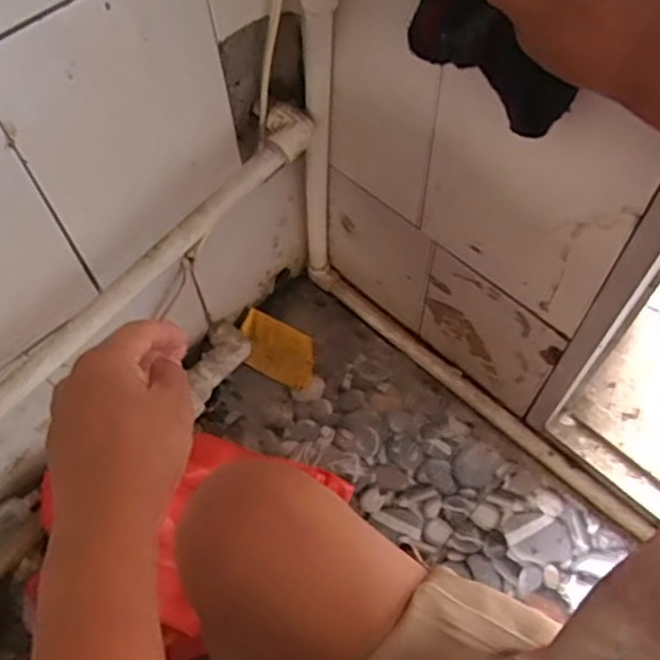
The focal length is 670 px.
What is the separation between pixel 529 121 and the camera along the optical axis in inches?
19.22

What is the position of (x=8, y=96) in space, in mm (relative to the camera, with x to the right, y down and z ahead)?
(-238, -173, 496)

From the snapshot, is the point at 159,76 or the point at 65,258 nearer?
the point at 159,76

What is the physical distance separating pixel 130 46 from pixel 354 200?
34.9 centimetres

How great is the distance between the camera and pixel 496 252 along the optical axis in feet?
2.224

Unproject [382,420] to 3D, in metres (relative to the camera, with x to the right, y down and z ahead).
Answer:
(0.071, 0.123, 0.911)

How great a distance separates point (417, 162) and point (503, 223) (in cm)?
12.2

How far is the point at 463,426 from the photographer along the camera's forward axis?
0.897 metres

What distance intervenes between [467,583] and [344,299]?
61.0 centimetres

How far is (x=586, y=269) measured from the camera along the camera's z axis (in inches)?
23.57

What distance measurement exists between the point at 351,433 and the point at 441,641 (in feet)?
1.699

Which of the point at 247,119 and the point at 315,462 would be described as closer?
the point at 247,119

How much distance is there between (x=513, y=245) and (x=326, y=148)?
25.7 cm

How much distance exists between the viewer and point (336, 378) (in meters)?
0.945

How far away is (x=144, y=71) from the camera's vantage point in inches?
22.46

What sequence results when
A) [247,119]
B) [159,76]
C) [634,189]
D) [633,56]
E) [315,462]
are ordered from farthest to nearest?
[315,462]
[247,119]
[159,76]
[634,189]
[633,56]

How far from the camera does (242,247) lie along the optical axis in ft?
2.918

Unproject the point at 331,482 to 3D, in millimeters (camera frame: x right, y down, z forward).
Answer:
(2, 186, 815)

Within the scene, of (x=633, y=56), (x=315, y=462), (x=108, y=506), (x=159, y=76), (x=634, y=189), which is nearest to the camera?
(x=108, y=506)

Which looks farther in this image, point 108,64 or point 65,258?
point 65,258

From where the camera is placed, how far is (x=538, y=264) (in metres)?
0.642

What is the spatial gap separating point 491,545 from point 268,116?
567 millimetres

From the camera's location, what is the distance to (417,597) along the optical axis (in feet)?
1.305
